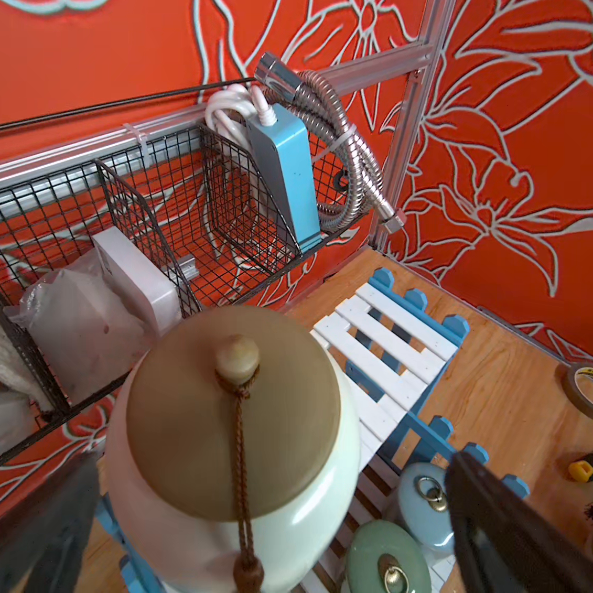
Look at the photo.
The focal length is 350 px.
the cream canister seen at column 225, row 456 approach-axis distance ahead of gripper (centimetres) = 3.2
